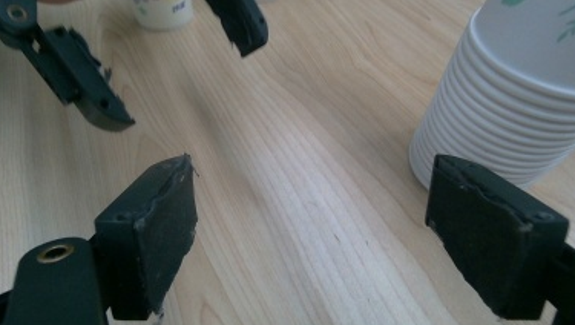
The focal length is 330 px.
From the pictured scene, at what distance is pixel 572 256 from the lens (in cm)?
6.4

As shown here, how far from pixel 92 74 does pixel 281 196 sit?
122 mm

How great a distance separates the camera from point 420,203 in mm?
205

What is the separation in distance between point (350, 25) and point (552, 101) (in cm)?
21.6

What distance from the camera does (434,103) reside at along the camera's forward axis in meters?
0.187

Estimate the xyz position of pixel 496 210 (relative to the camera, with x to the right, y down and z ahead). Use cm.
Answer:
(4.5, 1.0, 7.2)

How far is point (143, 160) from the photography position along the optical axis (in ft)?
0.730

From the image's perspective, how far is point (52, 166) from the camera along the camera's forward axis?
22.0 centimetres

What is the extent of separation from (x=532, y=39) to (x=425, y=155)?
0.089 meters

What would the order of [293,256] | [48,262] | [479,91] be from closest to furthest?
[48,262] < [479,91] < [293,256]

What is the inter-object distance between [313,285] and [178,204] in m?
0.115

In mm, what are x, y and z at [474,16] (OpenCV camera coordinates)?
(87, -68, 154)

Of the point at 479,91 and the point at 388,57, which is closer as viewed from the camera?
the point at 479,91

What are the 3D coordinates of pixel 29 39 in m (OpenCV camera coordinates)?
(-0.095, -0.046, 0.120)

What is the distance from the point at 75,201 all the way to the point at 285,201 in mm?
131

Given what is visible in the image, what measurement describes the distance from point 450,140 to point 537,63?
0.192 feet

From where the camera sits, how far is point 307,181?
0.214m

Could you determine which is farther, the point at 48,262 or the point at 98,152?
the point at 98,152

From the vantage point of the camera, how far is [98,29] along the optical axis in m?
0.309

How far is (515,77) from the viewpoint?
132 millimetres

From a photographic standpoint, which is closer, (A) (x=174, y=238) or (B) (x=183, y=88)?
(A) (x=174, y=238)

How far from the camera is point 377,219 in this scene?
7.81 inches

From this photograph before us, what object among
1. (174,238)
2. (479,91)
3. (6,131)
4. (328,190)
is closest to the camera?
(174,238)
